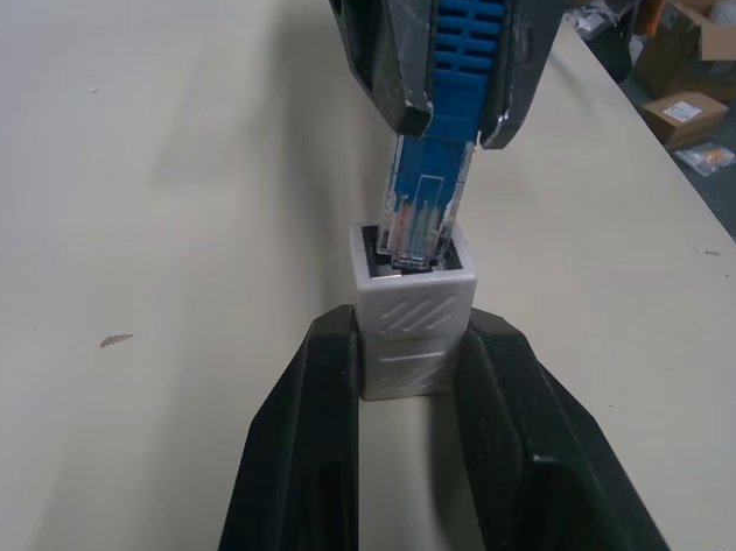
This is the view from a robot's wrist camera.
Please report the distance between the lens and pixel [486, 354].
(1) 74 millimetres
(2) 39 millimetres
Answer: 1
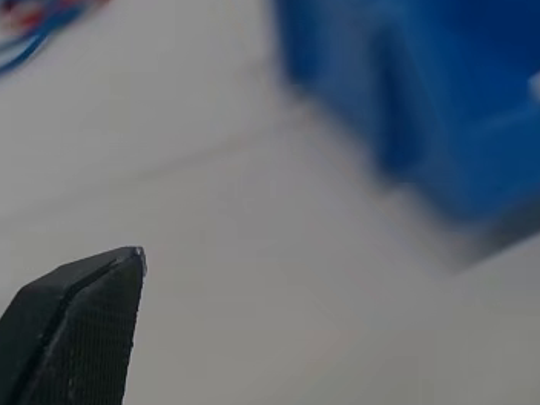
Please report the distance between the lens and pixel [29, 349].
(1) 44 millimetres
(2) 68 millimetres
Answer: 2
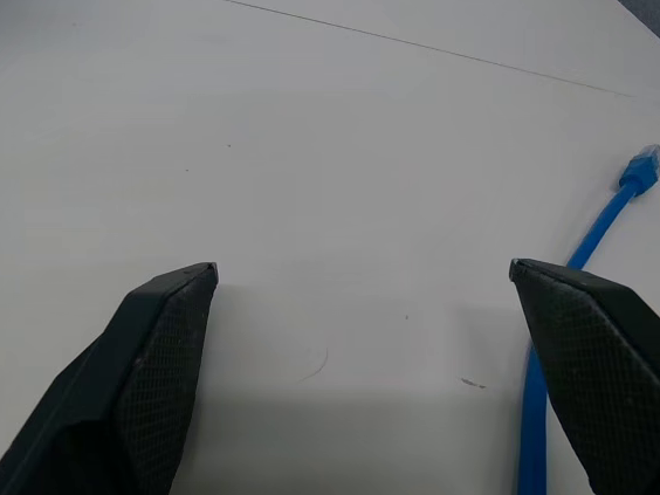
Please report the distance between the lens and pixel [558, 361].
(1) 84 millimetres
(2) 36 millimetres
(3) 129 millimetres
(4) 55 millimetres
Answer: 1
